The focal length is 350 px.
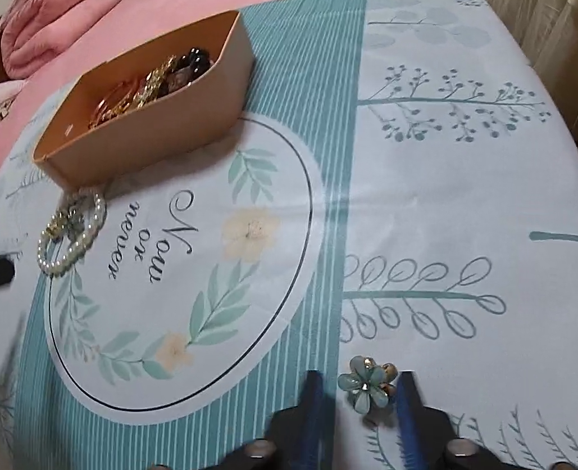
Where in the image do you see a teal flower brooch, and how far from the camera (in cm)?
[370,388], 11.1 cm

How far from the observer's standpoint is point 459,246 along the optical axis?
14.2cm

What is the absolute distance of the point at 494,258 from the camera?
13.5 cm

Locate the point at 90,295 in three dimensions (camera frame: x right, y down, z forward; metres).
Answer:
(-0.127, 0.031, 0.189)

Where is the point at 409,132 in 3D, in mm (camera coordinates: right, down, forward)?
(66, -61, 184)

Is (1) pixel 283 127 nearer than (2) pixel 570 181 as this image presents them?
No

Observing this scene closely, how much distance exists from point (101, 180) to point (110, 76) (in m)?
0.132

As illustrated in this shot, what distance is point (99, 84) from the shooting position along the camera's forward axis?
29.2 centimetres

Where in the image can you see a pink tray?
(173, 132)

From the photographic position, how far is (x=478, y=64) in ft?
0.689

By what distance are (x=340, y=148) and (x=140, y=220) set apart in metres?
0.128

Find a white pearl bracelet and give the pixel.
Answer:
(83, 245)

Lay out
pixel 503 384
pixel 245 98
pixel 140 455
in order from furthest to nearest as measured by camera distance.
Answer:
pixel 245 98
pixel 140 455
pixel 503 384

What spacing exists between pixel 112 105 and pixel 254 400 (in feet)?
1.037

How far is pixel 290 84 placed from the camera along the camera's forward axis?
0.774ft

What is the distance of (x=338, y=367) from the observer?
13.0 cm

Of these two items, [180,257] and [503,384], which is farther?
[180,257]

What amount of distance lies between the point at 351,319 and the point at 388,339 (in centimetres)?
1.8

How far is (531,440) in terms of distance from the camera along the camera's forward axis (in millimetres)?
91

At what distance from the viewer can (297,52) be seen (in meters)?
0.261
